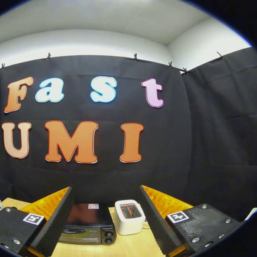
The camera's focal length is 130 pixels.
What depth does the camera see the point at (68, 186) at?
1. 31 cm 2. 67 cm
2
What depth does the camera see the black cloth wall seen at (201, 146) at?
1. 125 cm 2. 45 cm 3. 89 cm 4. 63 cm
3
What depth does the camera see the point at (117, 110) at?
1. 83 cm 2. 50 cm
1
What depth does the camera see the point at (109, 48) at?
1. 96 cm 2. 201 cm
1
What depth does the camera see the point at (133, 75) at?
1. 187 cm 2. 45 cm 3. 91 cm 4. 382 cm
3
